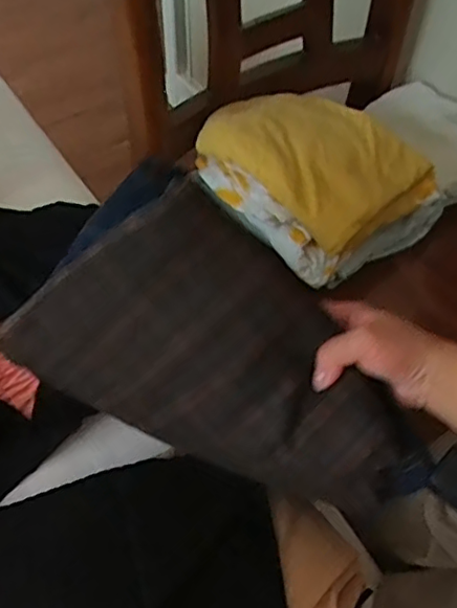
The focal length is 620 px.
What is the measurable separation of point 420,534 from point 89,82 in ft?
4.230

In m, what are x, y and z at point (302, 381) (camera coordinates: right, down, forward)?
(0.049, 0.052, 0.413)

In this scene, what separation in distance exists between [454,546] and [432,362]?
0.578ft

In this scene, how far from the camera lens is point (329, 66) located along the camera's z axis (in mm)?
829

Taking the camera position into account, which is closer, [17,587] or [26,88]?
[17,587]

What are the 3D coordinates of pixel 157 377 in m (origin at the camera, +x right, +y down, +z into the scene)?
(-0.049, 0.050, 0.428)

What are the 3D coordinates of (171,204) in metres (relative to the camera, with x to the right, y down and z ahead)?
(-0.033, -0.057, 0.363)

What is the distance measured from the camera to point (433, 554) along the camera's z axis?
514 millimetres

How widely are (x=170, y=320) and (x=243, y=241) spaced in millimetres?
70

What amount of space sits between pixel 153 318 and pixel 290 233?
12.86 inches

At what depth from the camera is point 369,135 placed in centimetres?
72.5

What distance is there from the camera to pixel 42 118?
147.1cm

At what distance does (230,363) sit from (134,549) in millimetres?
153

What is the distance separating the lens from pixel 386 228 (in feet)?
2.386

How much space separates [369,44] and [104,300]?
619mm

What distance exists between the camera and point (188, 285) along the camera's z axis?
39.1 cm

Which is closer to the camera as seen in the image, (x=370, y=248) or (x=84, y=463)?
(x=84, y=463)

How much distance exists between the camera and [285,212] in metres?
0.688

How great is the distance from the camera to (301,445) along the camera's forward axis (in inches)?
16.59

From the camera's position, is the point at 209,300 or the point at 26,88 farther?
the point at 26,88

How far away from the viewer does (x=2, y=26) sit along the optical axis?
182.1 centimetres

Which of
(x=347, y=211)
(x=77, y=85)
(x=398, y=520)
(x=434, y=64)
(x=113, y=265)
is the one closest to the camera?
(x=113, y=265)

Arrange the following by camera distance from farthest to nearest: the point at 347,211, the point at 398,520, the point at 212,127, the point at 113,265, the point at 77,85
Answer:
the point at 77,85 > the point at 212,127 > the point at 347,211 > the point at 398,520 > the point at 113,265
